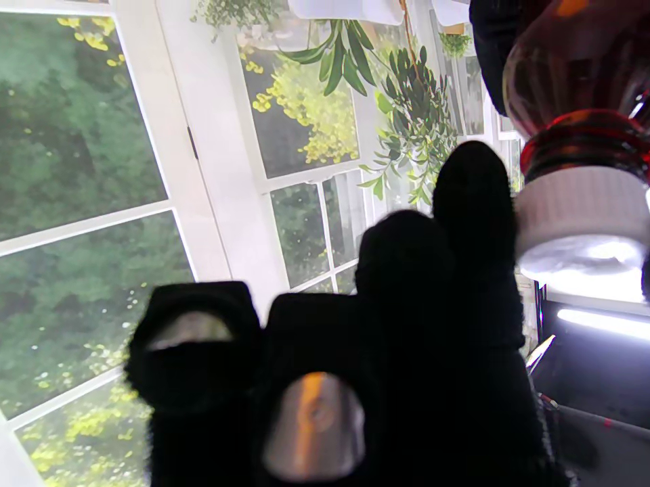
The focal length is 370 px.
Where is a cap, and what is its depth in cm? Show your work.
Location: (582, 210)
Edges: (578, 167), (588, 275)
Apparent span = √((588 − 578)² + (275 − 167)²) = 108 px
Actual span ≈ 3.2 cm
Depth = focal length × actual span / apparent span = 370 × 3.2 / 108 = 11.0 cm
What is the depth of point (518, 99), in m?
0.141
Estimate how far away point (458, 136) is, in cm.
95.8
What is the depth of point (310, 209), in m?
0.605
